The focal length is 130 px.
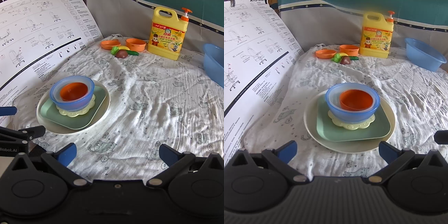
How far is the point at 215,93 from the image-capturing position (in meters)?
0.361

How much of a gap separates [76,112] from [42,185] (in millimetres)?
238

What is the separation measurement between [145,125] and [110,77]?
192 mm

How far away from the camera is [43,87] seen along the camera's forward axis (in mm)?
378

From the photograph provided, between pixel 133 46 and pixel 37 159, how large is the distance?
54.6 cm

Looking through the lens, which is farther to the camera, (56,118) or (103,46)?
(103,46)

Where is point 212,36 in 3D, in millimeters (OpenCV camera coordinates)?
(507, -391, 415)

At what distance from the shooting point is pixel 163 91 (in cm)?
35.5

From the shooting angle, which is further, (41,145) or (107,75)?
(107,75)

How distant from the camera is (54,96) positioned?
26.7cm

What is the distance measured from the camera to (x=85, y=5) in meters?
0.611

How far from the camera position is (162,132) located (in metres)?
0.267

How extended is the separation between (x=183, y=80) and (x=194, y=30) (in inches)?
14.09

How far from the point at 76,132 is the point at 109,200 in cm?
20.8

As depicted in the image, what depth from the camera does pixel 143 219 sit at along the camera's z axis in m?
0.033

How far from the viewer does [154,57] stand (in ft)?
1.586

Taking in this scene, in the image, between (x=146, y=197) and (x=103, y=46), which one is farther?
(x=103, y=46)

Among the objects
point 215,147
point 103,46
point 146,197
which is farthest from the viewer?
point 103,46

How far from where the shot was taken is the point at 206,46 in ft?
1.358

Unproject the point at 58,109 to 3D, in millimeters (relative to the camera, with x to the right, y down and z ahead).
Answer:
(-127, -7, 288)

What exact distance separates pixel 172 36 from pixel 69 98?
46.0 cm

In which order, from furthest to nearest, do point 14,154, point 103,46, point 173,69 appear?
point 103,46 → point 173,69 → point 14,154

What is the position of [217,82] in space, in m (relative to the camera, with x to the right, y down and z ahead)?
(0.437, -0.127, 0.387)
